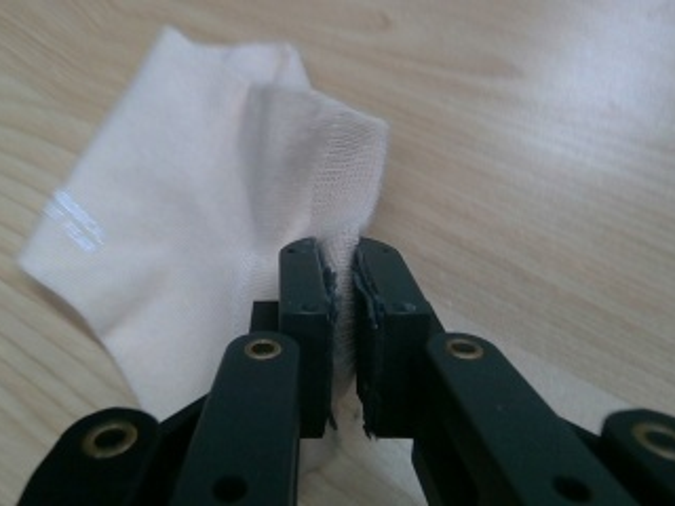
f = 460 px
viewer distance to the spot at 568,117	0.157 metres.
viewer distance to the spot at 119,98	0.145 metres.
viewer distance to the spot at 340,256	0.097 metres.
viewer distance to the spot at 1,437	0.100 metres.
